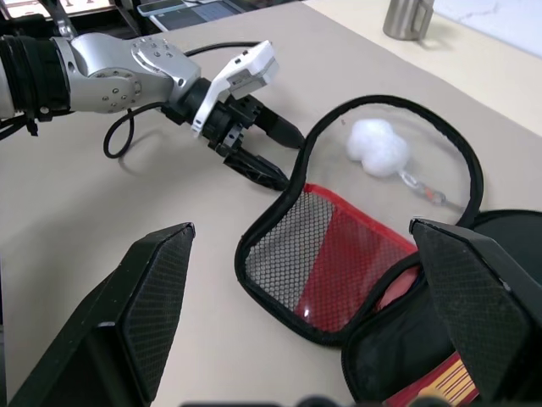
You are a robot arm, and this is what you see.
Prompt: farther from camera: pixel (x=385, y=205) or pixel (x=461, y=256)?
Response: It's pixel (x=385, y=205).

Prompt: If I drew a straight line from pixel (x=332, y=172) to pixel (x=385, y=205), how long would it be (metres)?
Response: Roughly 0.063 m.

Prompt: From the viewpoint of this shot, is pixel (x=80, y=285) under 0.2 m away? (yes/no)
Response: no

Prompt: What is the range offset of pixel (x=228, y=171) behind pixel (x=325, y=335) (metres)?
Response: Depth difference is 0.108 m.

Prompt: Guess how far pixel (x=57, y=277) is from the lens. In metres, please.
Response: 0.285 m, roughly.

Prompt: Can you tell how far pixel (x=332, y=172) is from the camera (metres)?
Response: Somewhere near 0.347 m.

